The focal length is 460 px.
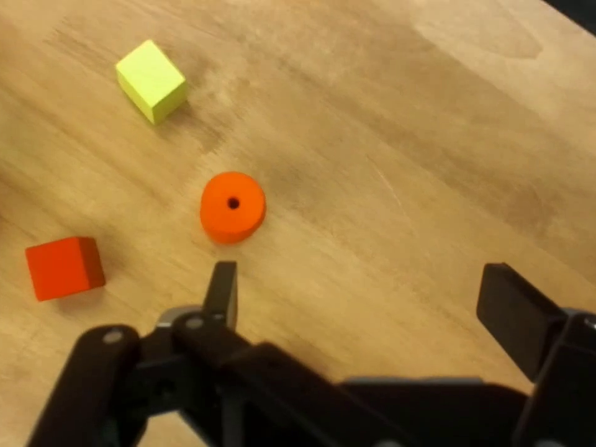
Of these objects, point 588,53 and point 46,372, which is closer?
point 46,372

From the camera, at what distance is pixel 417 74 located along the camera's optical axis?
316 millimetres

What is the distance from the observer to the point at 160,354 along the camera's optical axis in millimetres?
109

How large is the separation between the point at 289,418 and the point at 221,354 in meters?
0.026

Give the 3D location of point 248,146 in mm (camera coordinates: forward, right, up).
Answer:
(303, -34, 52)

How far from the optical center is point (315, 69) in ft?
1.017

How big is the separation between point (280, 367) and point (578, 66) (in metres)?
0.336

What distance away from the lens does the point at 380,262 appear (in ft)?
1.008

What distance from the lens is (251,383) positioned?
86 mm

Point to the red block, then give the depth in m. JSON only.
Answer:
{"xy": [64, 268], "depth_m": 0.260}

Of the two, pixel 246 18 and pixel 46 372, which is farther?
pixel 246 18

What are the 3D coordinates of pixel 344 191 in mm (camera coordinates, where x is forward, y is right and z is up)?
(308, 31, 21)

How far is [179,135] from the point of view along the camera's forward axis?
299mm

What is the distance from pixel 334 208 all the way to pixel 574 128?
0.175m

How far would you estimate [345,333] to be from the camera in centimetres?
30.3

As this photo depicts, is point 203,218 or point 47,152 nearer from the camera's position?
point 203,218

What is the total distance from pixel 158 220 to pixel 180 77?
0.300 feet

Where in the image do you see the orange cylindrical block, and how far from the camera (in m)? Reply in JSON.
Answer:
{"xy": [232, 207], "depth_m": 0.265}

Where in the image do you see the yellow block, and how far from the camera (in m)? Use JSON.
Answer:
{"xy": [153, 82], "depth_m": 0.271}

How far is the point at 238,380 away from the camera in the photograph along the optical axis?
8.8cm
